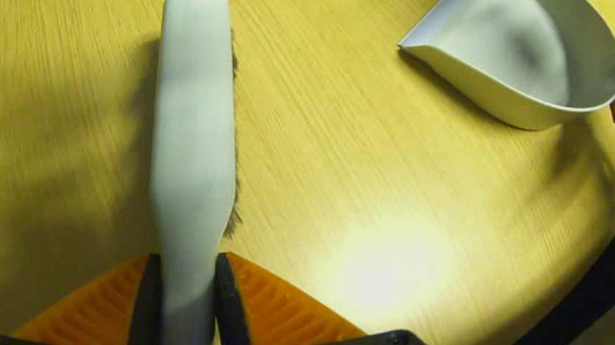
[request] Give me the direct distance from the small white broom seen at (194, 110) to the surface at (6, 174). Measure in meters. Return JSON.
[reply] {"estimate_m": 0.131}
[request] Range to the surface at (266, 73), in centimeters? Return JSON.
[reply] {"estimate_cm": 20.0}
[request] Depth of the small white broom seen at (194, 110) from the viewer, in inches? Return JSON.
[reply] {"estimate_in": 4.5}
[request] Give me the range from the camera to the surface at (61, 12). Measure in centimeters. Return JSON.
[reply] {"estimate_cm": 17.9}
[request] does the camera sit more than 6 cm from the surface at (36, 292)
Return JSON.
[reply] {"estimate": true}
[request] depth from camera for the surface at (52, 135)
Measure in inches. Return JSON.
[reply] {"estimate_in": 6.4}
